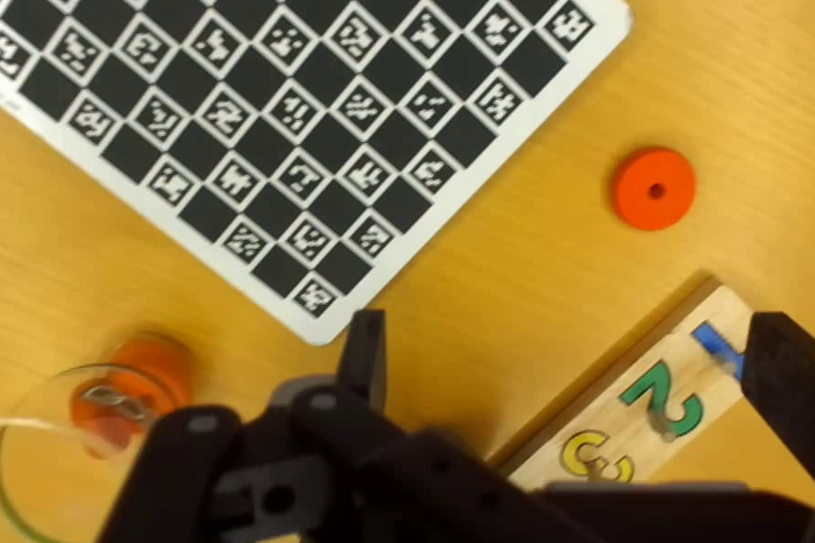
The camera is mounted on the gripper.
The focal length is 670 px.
If this photo were flipped left to right, which half would the orange disc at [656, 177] appear in, left or right? left
If you covered the half of the photo that does show the orange disc, which half would stay visible, right or left? left
